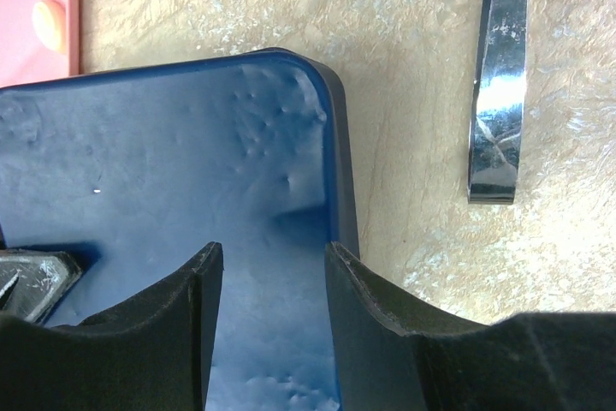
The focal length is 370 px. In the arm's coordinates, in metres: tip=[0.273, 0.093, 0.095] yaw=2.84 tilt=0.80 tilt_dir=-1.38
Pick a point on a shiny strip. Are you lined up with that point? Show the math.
Shiny strip: at (498, 98)
Where the gripper would land if lowered vertically: (287, 241)
Offset right in the picture: about 0.076 m
Offset up in the picture: about 0.060 m
Picture right, in the arm's axes = (cos(yaw), sin(yaw)) = (cos(2.84), sin(2.84)) = (-0.955, 0.297)
Picture up, in the arm's axes = (-sin(yaw), cos(yaw)) = (-0.297, -0.955)
Move = offset right * picture right + offset up * picture up = 0.076 * (-0.955, 0.297) + 0.060 * (-0.297, -0.955) = (-0.090, -0.035) m
New position = tip + move = (0.273, 0.093) + (-0.090, -0.035) = (0.183, 0.058) m
Distance to move = sqrt((-0.090)^2 + (-0.035)^2) = 0.097 m
Lined up (within 0.02 m)? 0.097 >= 0.02, so no
